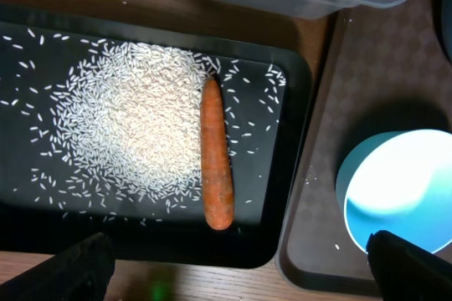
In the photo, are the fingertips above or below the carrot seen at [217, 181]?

below

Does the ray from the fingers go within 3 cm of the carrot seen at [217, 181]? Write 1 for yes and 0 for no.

0

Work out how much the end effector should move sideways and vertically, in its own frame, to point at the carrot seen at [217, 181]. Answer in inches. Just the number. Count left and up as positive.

(0.7, -2.0)

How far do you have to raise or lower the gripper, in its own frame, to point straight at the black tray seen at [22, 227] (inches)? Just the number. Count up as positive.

-3.9

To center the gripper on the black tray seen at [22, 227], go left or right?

left

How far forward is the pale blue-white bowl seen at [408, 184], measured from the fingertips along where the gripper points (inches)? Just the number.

6.1

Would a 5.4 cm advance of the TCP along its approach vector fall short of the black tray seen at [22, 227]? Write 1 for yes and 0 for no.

1

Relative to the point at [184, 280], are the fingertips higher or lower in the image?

higher

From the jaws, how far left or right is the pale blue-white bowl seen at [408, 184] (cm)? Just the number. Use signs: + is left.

-16.8

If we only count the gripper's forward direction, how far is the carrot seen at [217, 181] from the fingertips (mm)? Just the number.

124

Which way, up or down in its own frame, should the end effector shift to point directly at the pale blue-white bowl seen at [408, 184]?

down

